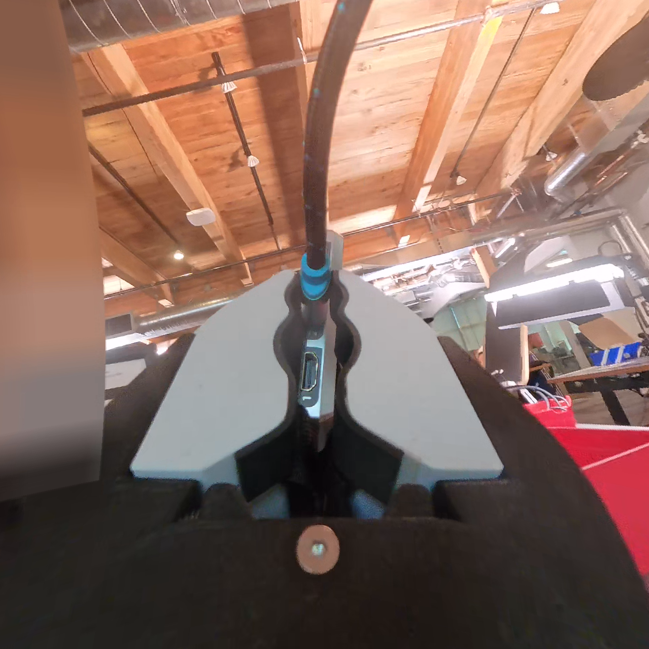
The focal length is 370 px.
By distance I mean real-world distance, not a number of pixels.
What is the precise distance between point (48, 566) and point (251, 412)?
0.036m

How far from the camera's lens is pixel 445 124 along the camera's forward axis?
3252mm

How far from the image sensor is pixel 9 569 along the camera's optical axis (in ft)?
0.176

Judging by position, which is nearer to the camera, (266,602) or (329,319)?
(266,602)

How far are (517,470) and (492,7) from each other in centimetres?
321.0

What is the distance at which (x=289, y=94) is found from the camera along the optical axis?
2.873 metres

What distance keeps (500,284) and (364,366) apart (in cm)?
96.7

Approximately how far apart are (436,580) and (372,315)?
2.46 inches

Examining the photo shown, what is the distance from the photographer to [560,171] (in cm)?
412.4

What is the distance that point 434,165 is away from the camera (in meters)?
3.839

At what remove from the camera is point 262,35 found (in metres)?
2.366

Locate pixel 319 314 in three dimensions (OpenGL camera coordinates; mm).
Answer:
(-2, 5, -144)

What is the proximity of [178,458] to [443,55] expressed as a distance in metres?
3.805

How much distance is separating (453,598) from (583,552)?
0.076 ft

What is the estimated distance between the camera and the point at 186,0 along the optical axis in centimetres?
140.8

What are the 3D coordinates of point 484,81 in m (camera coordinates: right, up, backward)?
(1.510, 2.321, -3.338)

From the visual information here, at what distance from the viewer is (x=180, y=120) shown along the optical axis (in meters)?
2.849

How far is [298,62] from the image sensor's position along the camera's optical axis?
80.79 inches

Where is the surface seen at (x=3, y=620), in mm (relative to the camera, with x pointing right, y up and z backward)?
(-40, -37, -49)

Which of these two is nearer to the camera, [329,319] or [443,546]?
[443,546]
